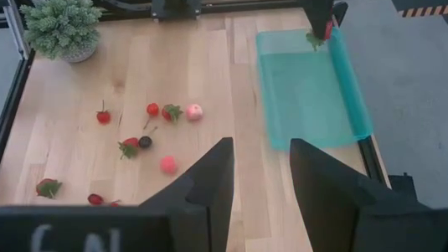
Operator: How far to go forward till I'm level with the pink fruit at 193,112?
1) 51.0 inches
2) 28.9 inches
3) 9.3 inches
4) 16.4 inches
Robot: 4
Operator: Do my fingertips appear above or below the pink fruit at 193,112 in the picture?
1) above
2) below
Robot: 2
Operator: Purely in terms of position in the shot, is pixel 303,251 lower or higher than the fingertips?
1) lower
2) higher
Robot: 1
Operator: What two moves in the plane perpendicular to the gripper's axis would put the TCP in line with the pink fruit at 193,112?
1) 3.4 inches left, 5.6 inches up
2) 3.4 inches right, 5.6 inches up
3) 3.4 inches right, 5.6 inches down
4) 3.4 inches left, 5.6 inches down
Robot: 4
